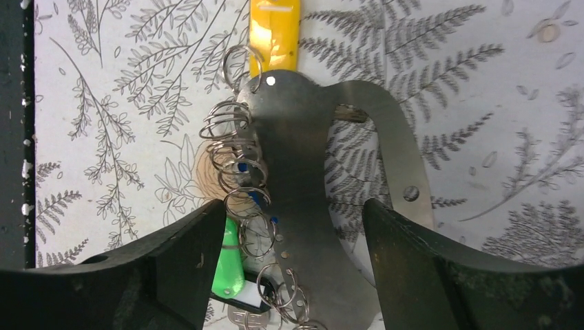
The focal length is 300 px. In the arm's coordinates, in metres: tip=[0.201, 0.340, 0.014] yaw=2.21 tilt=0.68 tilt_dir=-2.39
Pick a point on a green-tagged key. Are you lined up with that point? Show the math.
Green-tagged key: pixel (230, 280)
Where the gripper would land, going straight down: (294, 200)
Offset right in the picture ≈ -0.035 m
Offset up in the picture ≈ -0.044 m
Picture right, in the arm's axes = (cos(yaw), sin(yaw)) = (cos(2.21), sin(2.21)) = (-0.597, 0.803)
Picture up, in the arm's axes = (-sin(yaw), cos(yaw)) = (-0.803, -0.597)
Move = offset right × picture right + offset up × picture up = -0.035 × (-0.597, 0.803) + (-0.044) × (-0.803, -0.597) = (0.056, -0.002) m
New position = tip + move = (0.201, 0.340) + (0.056, -0.002) = (0.257, 0.338) m
Distance to move = √(0.056² + (-0.002)²) = 0.056 m
Lined up (within 0.02 m)? 0.056 ≥ 0.02, so no
